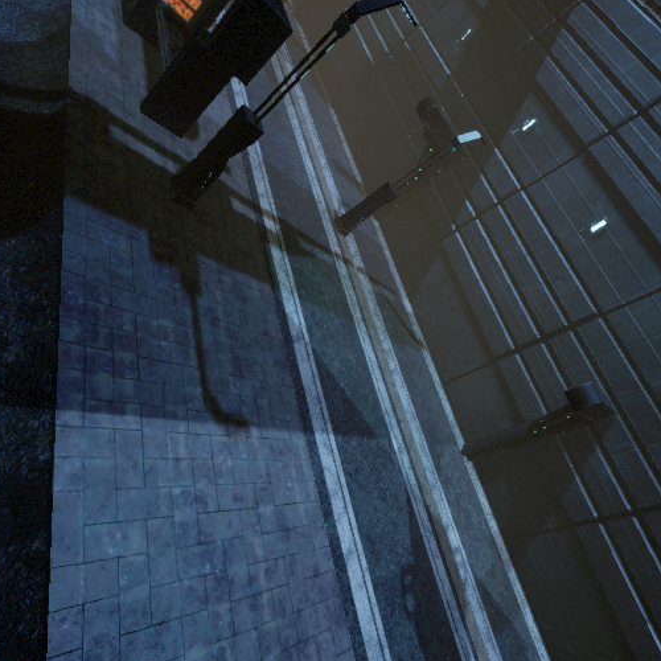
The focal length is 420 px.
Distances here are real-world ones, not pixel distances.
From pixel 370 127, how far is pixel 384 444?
18676mm

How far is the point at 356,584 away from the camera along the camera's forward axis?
8.12 m

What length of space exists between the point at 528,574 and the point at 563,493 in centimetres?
303

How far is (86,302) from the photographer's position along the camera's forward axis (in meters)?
6.35

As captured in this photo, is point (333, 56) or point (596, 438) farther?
point (333, 56)

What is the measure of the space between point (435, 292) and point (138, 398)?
49.3ft

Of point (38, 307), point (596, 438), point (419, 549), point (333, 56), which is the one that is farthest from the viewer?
point (333, 56)

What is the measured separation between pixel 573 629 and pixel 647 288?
1107cm

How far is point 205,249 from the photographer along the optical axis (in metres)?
9.39

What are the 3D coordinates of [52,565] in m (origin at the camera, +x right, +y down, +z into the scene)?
(-3.12, 2.63, 4.42)

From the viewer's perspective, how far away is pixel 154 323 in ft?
23.7

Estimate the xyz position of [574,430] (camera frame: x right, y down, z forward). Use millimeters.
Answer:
(8028, 3352, 14518)

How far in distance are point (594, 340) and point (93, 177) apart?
50.4ft

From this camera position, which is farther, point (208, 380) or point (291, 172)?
point (291, 172)

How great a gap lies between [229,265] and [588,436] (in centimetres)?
1265

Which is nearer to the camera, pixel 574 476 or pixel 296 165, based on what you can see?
pixel 574 476

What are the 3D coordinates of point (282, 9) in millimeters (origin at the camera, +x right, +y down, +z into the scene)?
(-1027, -6532, 8863)

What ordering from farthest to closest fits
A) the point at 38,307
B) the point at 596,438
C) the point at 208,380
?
the point at 596,438 > the point at 208,380 > the point at 38,307

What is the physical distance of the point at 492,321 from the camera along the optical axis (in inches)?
669

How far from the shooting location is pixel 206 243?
9519mm

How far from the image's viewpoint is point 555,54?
18.2 metres

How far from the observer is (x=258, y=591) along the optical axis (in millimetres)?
6332

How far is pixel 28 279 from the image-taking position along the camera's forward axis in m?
6.28
